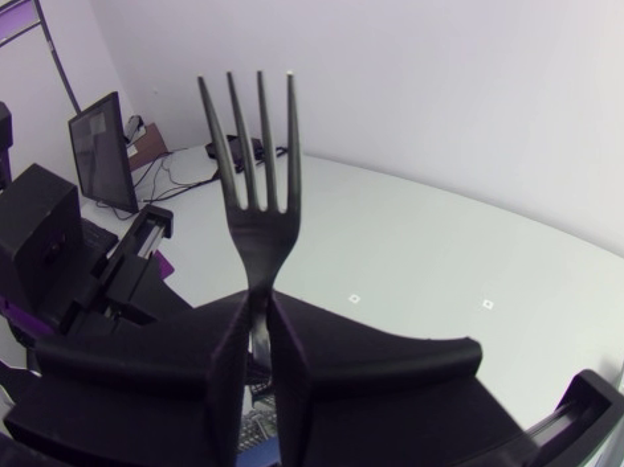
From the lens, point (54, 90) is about 156 centimetres away.
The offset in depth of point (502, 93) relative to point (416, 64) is -9 centimetres.
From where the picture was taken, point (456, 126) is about 58 centimetres away.
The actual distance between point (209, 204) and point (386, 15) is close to 70 centimetres.
